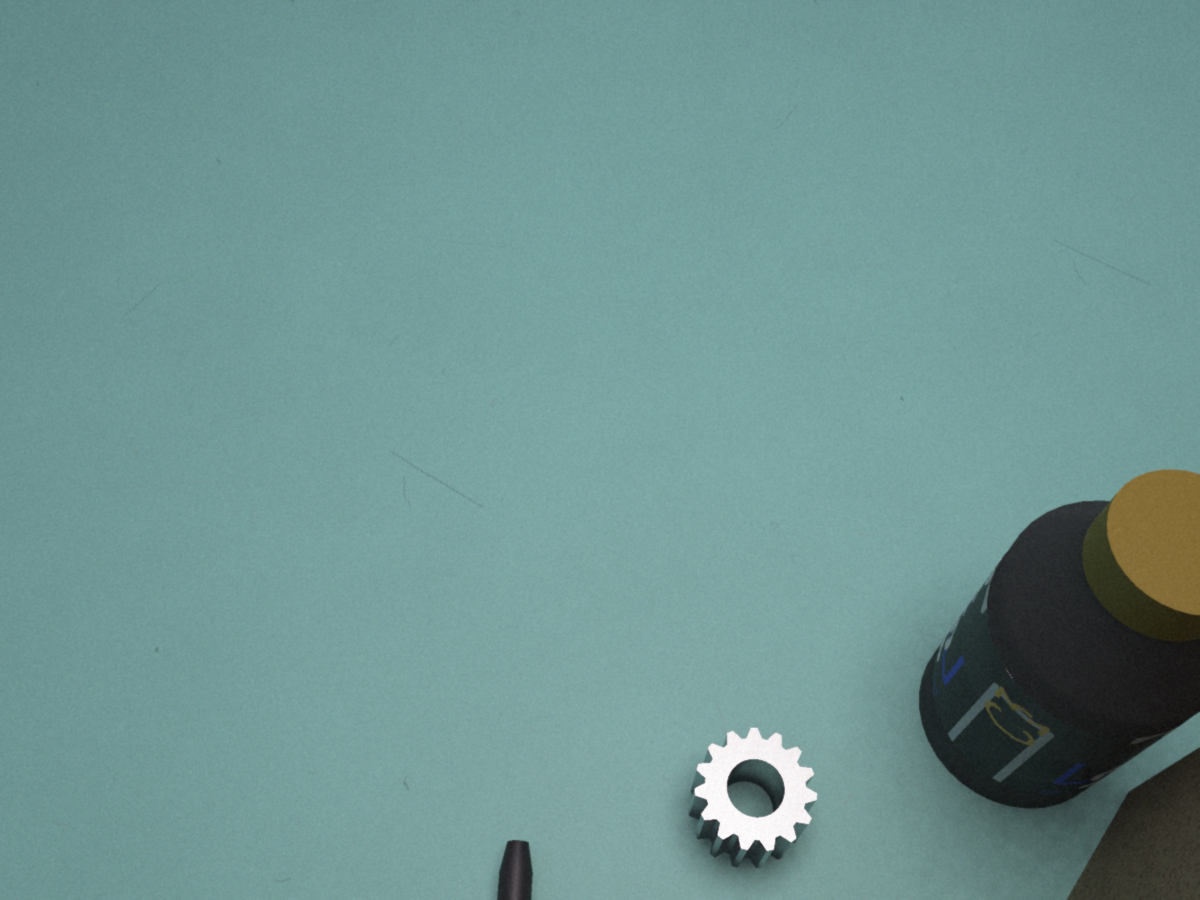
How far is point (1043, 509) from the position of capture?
1.128 feet

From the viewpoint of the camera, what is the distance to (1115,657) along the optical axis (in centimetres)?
23.3

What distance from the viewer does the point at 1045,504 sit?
34.5cm

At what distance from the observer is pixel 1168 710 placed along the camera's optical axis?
0.237 m

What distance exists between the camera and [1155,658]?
0.755 ft

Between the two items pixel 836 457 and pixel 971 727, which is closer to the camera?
pixel 971 727

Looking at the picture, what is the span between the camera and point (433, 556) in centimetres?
33.5

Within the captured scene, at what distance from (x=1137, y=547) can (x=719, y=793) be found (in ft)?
0.369

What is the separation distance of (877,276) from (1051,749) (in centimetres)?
17.2

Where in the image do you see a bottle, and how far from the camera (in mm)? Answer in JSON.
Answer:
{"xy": [1074, 647], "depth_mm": 237}

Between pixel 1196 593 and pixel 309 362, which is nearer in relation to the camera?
pixel 1196 593

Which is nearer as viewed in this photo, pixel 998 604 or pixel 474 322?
pixel 998 604

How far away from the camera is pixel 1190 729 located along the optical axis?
0.313 m

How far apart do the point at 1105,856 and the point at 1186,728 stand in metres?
0.050

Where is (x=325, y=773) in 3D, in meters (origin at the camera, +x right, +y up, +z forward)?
(-0.070, -0.082, 0.306)

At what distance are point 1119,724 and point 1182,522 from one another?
4.5 cm

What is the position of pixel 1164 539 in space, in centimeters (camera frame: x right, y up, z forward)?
(10.5, -1.7, 22.3)

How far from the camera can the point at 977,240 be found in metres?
0.392
